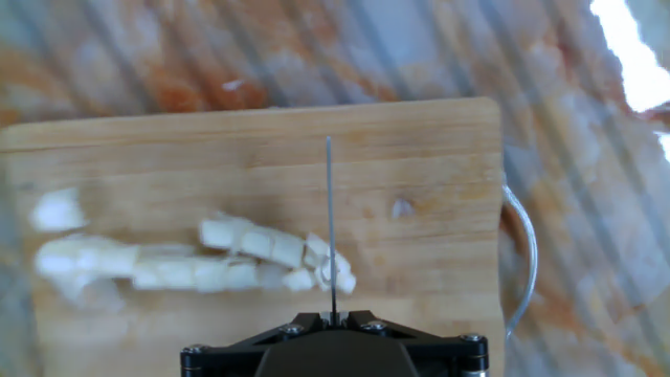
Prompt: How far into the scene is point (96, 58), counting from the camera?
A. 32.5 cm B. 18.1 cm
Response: A

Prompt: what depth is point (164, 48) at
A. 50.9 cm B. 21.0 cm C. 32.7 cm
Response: C

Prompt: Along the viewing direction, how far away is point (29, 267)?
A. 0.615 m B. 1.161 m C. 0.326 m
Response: C

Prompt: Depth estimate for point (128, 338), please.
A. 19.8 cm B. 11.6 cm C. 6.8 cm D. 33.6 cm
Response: D

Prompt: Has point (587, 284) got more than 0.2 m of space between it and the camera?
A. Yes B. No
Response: A

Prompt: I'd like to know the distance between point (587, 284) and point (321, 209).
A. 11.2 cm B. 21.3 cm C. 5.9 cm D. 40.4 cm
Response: B

